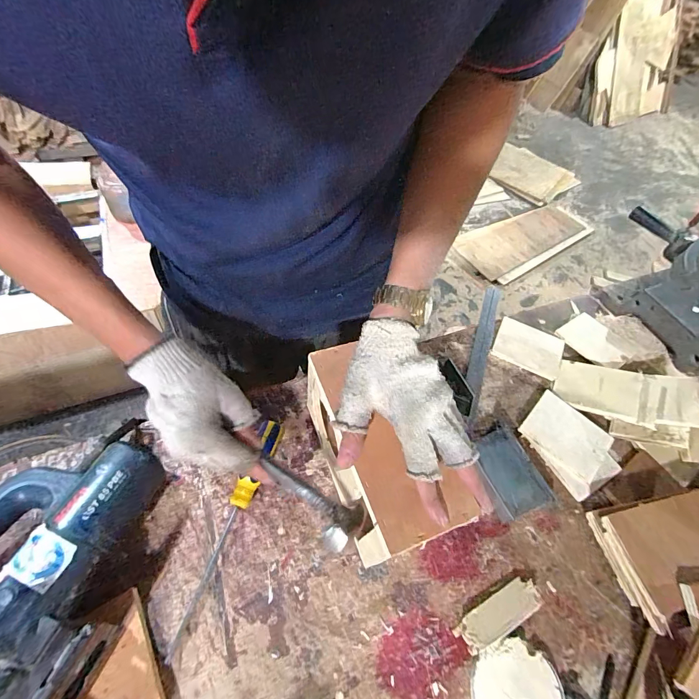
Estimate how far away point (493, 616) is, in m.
0.36
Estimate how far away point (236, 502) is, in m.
0.38
